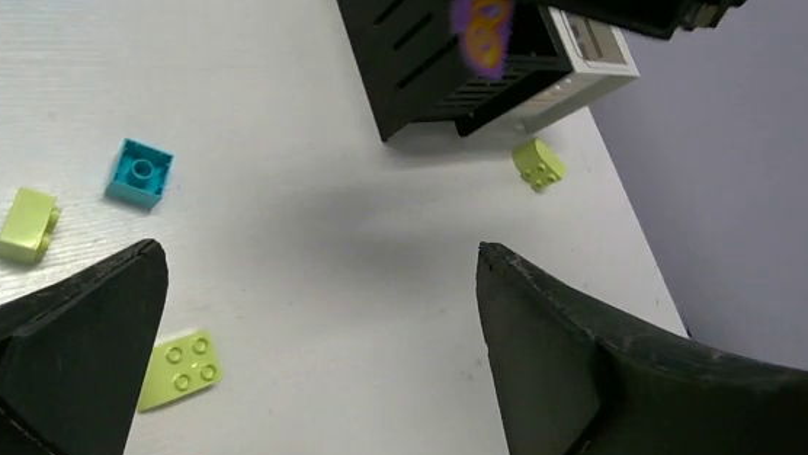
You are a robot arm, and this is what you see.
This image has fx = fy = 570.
Estimate how far the yellow lego at <25, 234> sits to the left or right of the gripper tips. Reply in plain English. Estimate: 16.0 centimetres left.
How far ahead along the tool axis is the yellow lego at <25, 234> from the TCP? Reply in plain English. About 8.8 centimetres along the axis.
